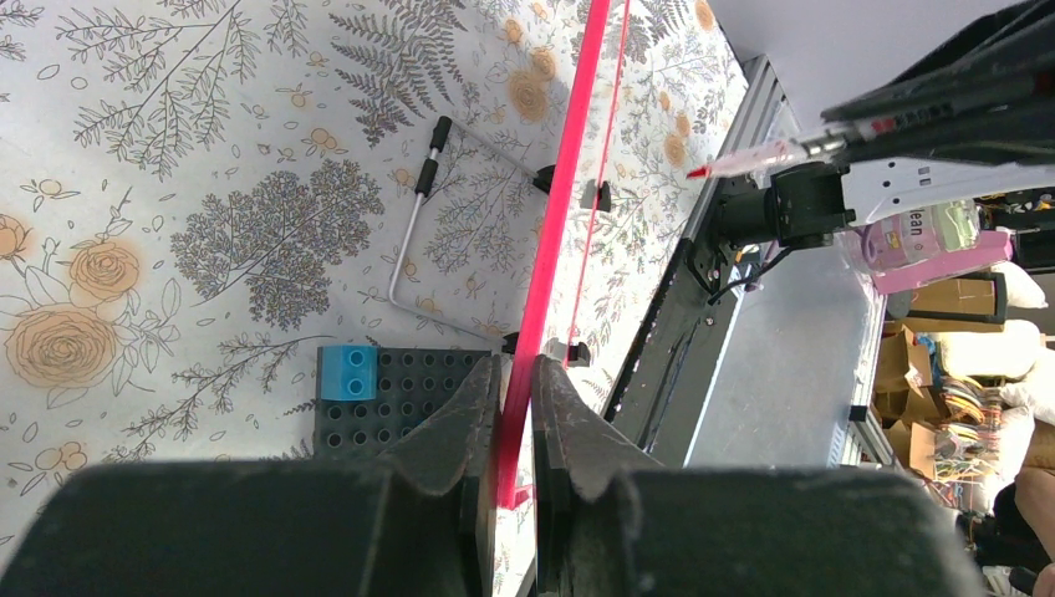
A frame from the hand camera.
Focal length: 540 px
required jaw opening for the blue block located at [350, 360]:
0.035m.
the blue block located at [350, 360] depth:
0.314m.
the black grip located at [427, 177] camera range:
0.385m.
